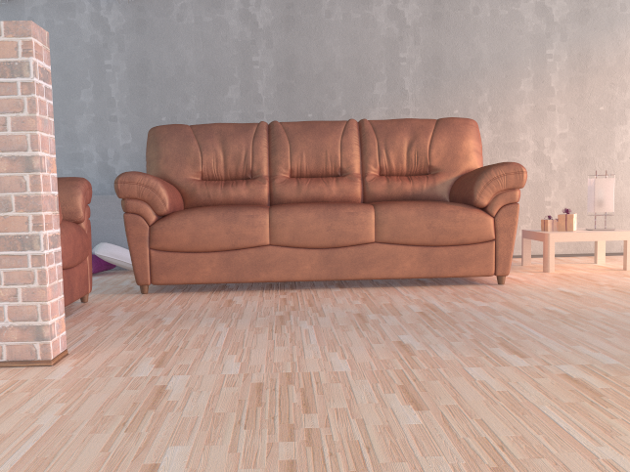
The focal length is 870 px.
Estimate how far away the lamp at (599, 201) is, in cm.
544.6
